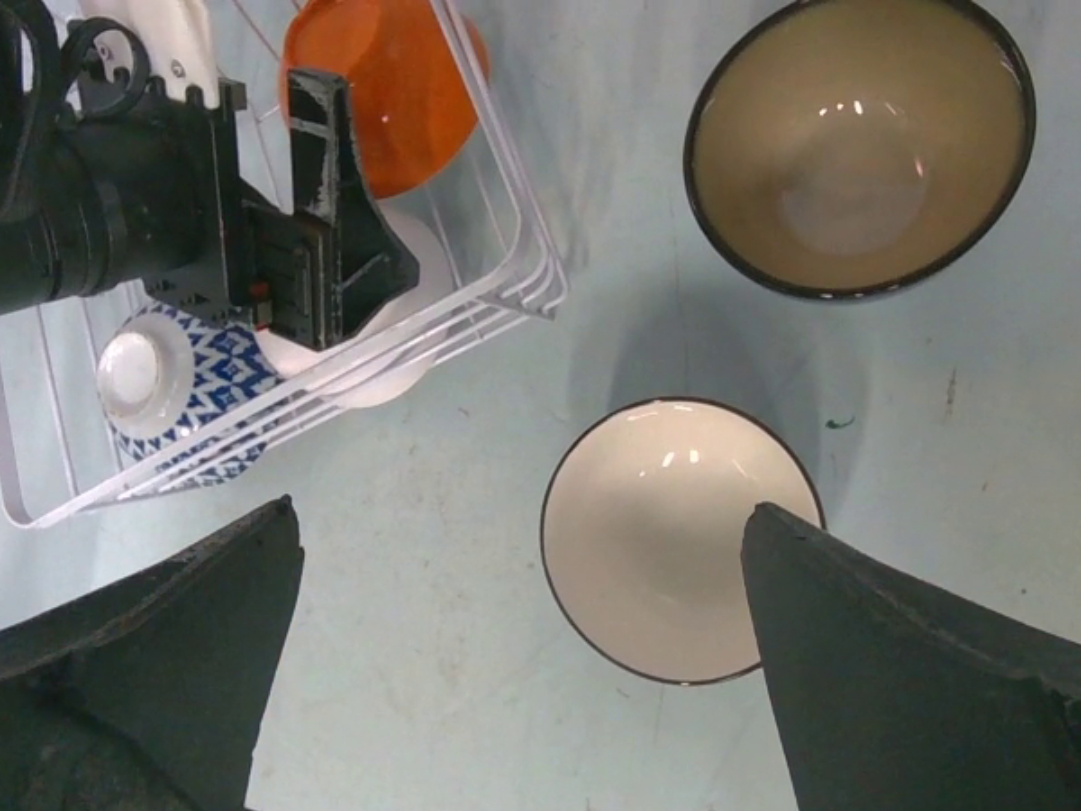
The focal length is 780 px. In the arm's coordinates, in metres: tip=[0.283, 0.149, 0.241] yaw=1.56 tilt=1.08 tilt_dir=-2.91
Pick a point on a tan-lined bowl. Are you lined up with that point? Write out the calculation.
Tan-lined bowl: pixel (858, 143)
Spot straight below the gripper: (730, 530)
Error right in the image ≈ 0.065 m
Error up in the image ≈ 0.167 m
Image right, in the arm's axes = (cos(yaw), sin(yaw)) = (cos(1.56), sin(1.56)) = (0.011, 1.000)
Image up, in the arm's axes = (-sin(yaw), cos(yaw)) = (-1.000, 0.011)
Move = error right × image right + error up × image up = 0.065 × (0.011, 1.000) + 0.167 × (-1.000, 0.011) = (-0.166, 0.067) m
Goal = tip + move = (0.283, 0.149) + (-0.166, 0.067) = (0.117, 0.216) m
Distance to move = √((-0.166)² + 0.067²) = 0.179 m
Lined up (within 0.02 m)? 0.179 ≥ 0.02, so no
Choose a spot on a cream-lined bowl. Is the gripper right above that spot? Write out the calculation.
Cream-lined bowl: pixel (676, 541)
Spot straight below the gripper: (730, 530)
Error right in the image ≈ -0.024 m
Error up in the image ≈ -0.004 m
Image right, in the arm's axes = (cos(yaw), sin(yaw)) = (cos(1.56), sin(1.56)) = (0.011, 1.000)
Image up, in the arm's axes = (-sin(yaw), cos(yaw)) = (-1.000, 0.011)
Move = error right × image right + error up × image up = -0.024 × (0.011, 1.000) + (-0.004) × (-1.000, 0.011) = (0.004, -0.024) m
Goal = tip + move = (0.283, 0.149) + (0.004, -0.024) = (0.287, 0.125) m
Distance to move = √(0.004² + (-0.024)²) = 0.024 m
Lined up (within 0.02 m)? 0.024 ≥ 0.02, so no
